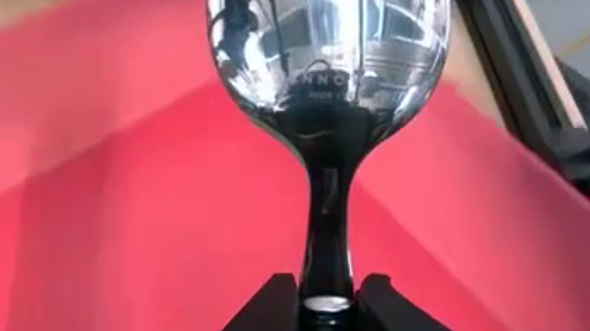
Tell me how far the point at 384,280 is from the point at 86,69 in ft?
0.54

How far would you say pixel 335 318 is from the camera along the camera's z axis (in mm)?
91

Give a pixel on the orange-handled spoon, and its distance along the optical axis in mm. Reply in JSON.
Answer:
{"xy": [326, 14], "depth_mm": 98}

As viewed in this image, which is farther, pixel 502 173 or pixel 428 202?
pixel 428 202

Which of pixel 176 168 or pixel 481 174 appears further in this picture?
pixel 176 168

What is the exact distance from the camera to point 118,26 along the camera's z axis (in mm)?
221

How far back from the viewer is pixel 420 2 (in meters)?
0.10

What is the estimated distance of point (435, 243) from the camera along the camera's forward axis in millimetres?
233

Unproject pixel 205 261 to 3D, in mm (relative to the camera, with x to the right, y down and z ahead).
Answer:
(-35, 38, 214)

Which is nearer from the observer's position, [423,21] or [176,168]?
[423,21]

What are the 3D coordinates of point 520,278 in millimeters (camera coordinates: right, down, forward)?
(87, 44, 214)

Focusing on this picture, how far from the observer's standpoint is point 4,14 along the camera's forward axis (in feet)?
0.90

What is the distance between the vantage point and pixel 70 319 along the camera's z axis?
0.19m

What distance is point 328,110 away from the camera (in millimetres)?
96

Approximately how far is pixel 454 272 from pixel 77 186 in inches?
6.26

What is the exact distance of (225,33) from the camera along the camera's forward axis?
100 millimetres

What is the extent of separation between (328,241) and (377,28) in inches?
1.50

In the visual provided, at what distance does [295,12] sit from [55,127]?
6.12 inches
